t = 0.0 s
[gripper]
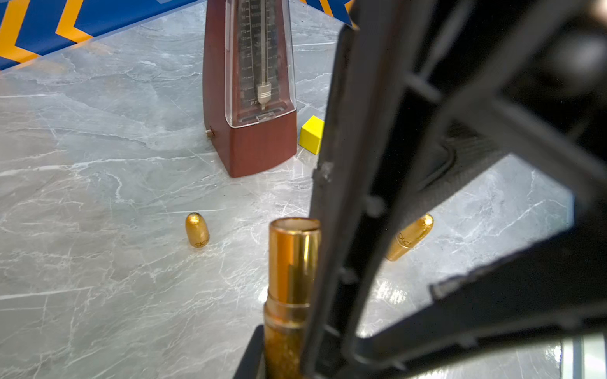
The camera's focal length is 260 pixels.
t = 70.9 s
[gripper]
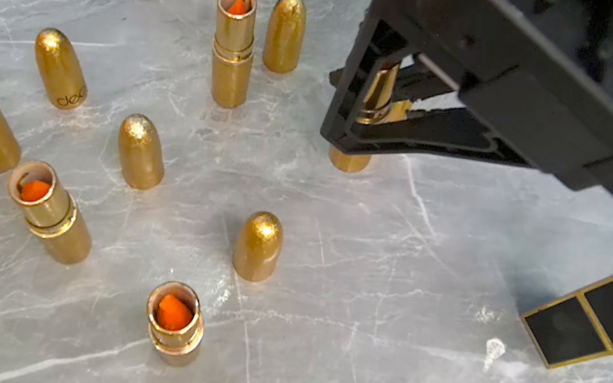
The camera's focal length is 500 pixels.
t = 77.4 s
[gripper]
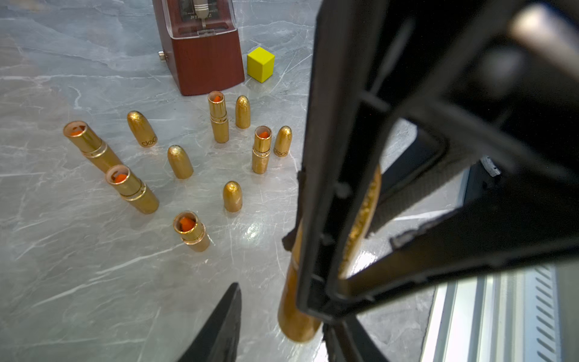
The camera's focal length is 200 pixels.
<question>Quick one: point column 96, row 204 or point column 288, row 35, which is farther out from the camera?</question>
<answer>My answer is point column 288, row 35.</answer>
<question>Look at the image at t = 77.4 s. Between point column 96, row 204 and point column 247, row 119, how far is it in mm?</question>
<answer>Around 174 mm, point to point.</answer>
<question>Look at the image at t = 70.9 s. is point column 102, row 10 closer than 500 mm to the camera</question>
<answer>yep</answer>
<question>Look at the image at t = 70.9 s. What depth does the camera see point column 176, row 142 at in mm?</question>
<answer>Around 239 mm.</answer>
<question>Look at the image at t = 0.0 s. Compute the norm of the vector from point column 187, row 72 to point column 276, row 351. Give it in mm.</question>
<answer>Roughly 423 mm in a straight line.</answer>
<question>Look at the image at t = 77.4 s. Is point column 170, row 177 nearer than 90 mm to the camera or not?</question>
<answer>nope</answer>
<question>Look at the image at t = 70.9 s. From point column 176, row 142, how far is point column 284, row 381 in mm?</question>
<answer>~114 mm</answer>
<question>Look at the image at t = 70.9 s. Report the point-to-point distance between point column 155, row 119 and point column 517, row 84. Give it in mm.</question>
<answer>Somewhere around 181 mm.</answer>
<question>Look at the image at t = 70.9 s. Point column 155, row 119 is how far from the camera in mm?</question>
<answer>About 242 mm from the camera.</answer>
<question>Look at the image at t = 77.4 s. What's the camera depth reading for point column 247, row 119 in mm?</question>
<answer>Approximately 255 mm.</answer>
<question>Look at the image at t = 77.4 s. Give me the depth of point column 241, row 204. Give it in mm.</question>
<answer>Somewhere near 211 mm.</answer>
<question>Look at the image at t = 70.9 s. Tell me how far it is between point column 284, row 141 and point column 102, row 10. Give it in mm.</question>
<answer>Around 123 mm.</answer>
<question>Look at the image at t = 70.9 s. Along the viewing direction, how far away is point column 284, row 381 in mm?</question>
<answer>Maybe 206 mm.</answer>
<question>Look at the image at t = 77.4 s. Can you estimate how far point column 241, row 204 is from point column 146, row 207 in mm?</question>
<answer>Best guess: 86 mm.</answer>
